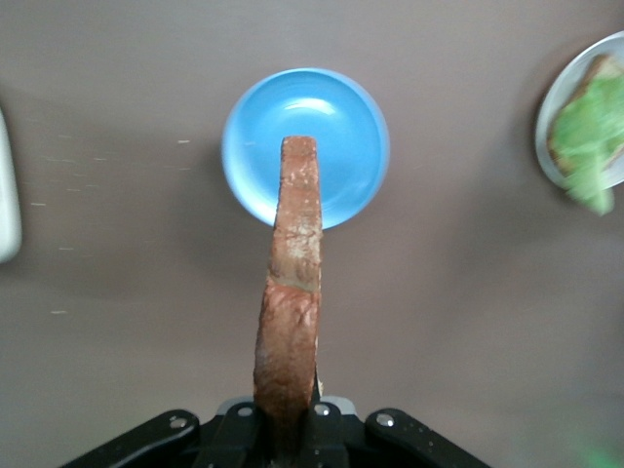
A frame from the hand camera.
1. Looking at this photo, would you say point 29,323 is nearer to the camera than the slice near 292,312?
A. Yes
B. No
B
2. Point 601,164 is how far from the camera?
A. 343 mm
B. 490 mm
B
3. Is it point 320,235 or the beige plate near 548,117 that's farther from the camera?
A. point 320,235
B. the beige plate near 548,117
B
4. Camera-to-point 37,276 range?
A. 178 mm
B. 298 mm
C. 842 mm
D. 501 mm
D
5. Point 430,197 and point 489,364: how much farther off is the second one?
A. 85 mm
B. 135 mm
B
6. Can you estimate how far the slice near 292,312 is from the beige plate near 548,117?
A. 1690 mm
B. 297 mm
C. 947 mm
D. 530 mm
D
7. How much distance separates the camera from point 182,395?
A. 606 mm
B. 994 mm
A
